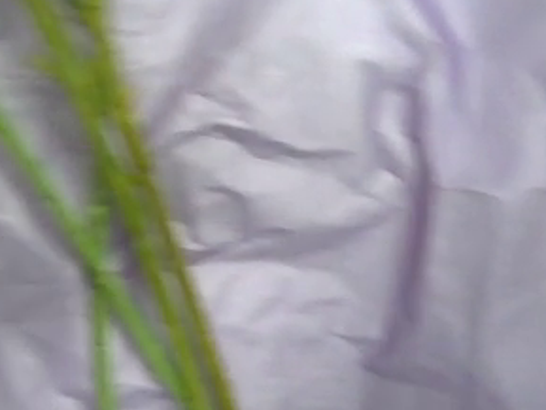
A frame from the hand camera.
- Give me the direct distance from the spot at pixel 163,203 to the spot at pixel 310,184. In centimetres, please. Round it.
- Around 6 centimetres
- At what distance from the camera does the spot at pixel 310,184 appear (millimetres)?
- Around 285 millimetres
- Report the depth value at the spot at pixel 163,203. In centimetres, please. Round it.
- Around 25 centimetres
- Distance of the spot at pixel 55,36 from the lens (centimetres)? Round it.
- Around 23 centimetres
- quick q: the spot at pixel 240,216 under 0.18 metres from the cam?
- No
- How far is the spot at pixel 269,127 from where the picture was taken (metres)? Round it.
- Around 0.28 metres
